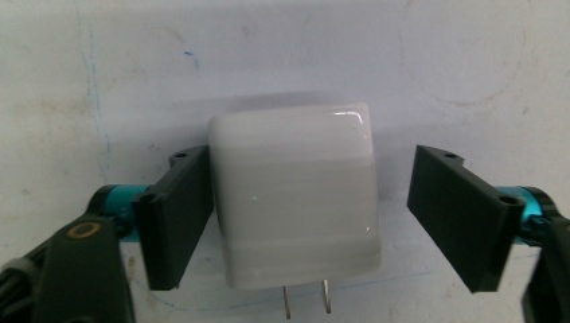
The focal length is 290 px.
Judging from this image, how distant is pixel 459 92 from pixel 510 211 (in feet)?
0.212

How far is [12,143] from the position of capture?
0.328ft

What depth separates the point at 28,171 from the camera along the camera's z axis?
10.0cm

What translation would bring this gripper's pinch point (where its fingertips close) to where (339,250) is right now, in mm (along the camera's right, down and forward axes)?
(6, 18, -31)

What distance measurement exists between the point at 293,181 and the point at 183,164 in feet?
0.097

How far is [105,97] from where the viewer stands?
0.334 feet

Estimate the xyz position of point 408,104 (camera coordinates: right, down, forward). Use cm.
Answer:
(4.6, -2.1, 10.9)

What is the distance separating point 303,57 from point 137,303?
0.106m

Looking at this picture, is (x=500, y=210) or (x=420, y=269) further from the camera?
(x=420, y=269)

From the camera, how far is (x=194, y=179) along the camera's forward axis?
77mm

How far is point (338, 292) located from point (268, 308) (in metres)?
0.026

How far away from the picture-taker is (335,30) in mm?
107

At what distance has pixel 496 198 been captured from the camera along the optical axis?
0.063 metres

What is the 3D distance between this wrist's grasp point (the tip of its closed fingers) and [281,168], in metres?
0.035

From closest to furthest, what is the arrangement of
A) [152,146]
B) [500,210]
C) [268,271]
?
[500,210], [268,271], [152,146]

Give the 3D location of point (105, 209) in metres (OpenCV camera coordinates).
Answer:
(-0.044, 0.012, 0.071)

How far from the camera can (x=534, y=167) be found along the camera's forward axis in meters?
0.112

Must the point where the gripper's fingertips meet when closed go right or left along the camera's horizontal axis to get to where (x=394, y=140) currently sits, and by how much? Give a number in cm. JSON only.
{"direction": "right", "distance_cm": 3.1}

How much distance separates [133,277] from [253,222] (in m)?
0.048

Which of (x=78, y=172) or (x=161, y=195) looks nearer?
(x=161, y=195)

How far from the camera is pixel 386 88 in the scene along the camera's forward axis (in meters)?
0.109

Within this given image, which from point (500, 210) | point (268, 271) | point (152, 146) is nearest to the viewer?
point (500, 210)

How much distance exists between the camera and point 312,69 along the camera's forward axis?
0.350 ft

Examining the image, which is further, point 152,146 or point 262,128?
point 152,146

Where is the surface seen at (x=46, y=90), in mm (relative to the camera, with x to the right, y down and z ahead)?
(-83, -25, 100)

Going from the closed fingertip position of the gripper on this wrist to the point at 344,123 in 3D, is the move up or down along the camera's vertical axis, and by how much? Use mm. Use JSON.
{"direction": "up", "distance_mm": 18}
